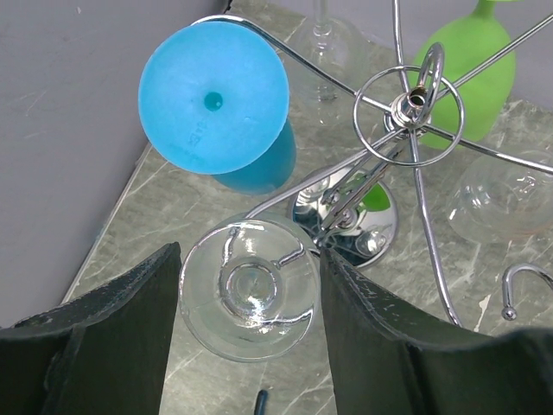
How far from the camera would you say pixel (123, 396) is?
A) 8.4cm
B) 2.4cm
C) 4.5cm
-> A) 8.4cm
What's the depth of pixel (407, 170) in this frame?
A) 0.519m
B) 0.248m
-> A) 0.519m
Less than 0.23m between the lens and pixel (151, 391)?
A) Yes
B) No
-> A) Yes
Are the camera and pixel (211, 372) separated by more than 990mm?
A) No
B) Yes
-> A) No
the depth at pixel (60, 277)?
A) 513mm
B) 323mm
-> A) 513mm
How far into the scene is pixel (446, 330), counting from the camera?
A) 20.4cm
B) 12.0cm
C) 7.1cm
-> C) 7.1cm
